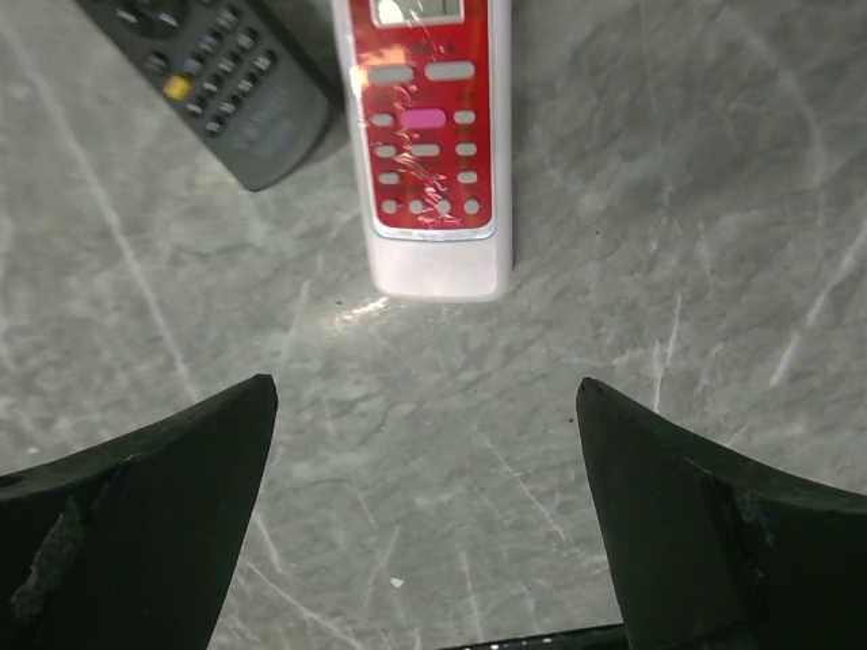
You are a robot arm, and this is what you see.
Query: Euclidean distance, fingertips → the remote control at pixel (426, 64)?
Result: 3.8 in
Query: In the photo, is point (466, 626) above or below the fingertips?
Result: below
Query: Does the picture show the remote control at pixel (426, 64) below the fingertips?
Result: no
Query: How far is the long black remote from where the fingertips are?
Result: 4.6 in
